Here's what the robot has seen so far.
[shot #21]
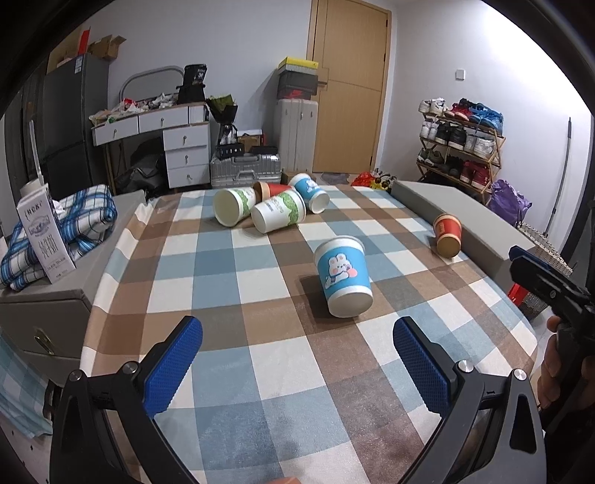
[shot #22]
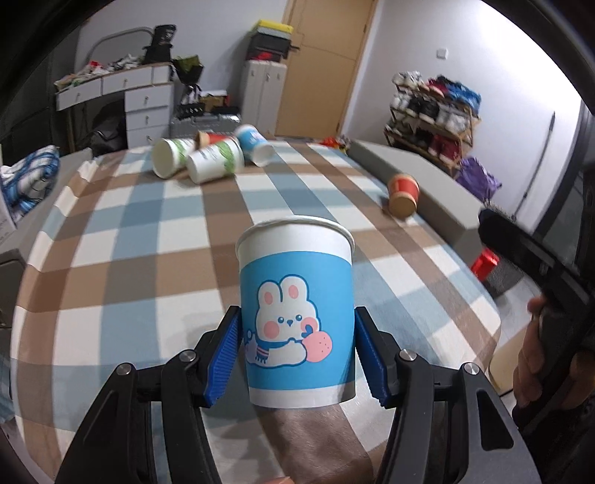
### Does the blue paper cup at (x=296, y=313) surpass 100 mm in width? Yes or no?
No.

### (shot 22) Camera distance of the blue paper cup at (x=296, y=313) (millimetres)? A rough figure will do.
90 mm from the camera.

